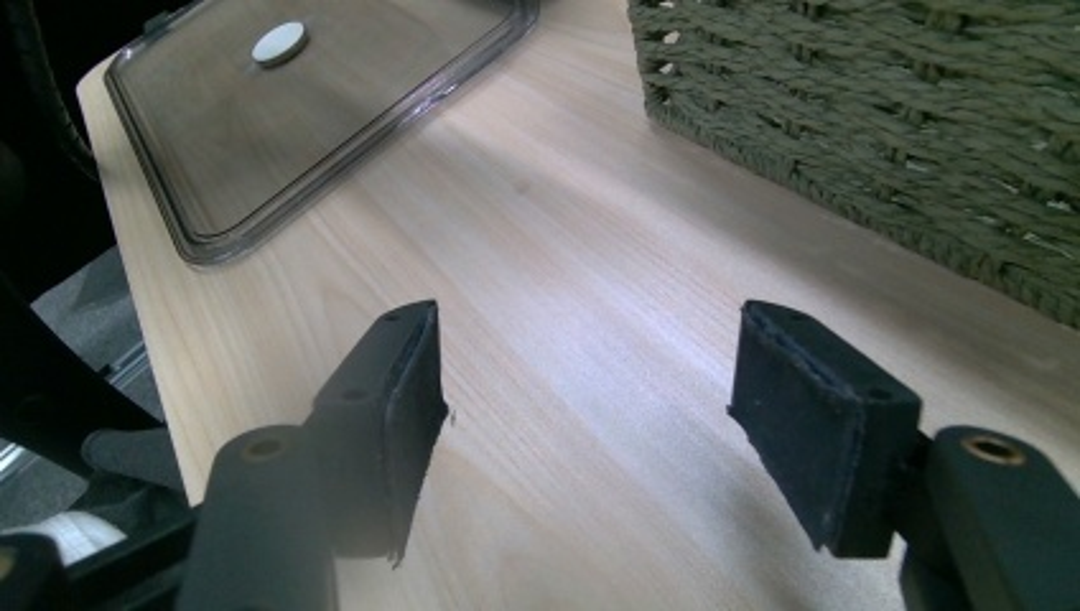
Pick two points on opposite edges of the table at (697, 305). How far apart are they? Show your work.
Real span ≈ 30.5 cm
Edges: (138, 305), (1015, 305)
Apparent span = 1015 − 138 = 877 px
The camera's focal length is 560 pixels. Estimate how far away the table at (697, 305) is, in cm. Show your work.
Depth = focal length × real span / apparent span = 560 × 30.5 / 877 = 19.5 cm
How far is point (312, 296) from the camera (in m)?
0.208
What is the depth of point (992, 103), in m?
0.106
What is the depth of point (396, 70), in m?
0.278
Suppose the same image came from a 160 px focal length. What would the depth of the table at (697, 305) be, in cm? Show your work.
Depth = focal length × real span / apparent span = 160 × 30.5 / 877 = 5.6 cm
